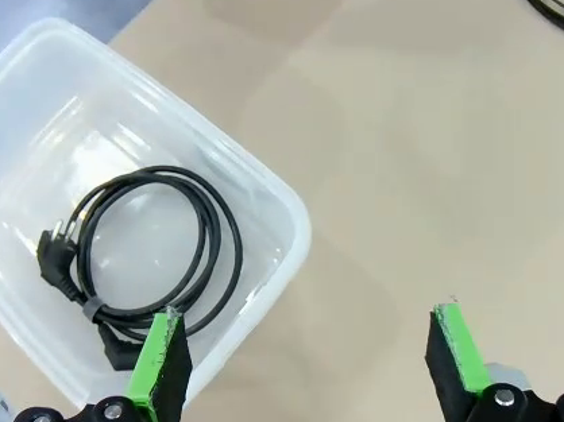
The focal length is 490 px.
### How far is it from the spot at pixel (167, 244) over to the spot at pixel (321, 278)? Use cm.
14.1

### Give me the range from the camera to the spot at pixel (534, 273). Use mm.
407

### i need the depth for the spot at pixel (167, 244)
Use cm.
43.6

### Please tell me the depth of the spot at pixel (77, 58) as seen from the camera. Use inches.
16.3

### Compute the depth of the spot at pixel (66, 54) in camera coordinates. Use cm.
41.5

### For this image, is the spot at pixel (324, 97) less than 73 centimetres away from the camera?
yes

